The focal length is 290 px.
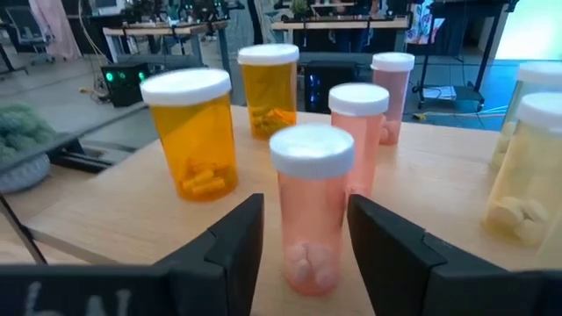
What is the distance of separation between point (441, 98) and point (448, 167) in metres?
3.092

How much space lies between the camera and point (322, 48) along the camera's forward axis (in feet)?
10.193

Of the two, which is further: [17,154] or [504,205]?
[17,154]

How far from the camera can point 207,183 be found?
165 mm

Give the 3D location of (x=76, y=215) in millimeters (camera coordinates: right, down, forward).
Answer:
(-115, 33, 158)

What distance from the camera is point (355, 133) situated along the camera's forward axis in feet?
0.424

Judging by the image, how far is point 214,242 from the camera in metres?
0.064

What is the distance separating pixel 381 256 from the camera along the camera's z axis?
0.258 ft

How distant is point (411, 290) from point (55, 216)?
18.2 cm

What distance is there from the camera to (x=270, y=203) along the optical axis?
0.160m

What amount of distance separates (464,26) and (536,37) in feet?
4.445

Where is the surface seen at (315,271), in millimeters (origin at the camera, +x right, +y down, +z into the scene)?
(13, 44, 106)

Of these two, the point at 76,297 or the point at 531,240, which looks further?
the point at 531,240

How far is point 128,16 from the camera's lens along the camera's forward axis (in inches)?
133.78

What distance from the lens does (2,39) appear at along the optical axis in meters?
4.698

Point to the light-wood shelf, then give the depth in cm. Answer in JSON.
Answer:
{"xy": [132, 222], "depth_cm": 15.0}

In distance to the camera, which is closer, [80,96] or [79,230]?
[79,230]

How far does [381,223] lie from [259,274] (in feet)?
0.205
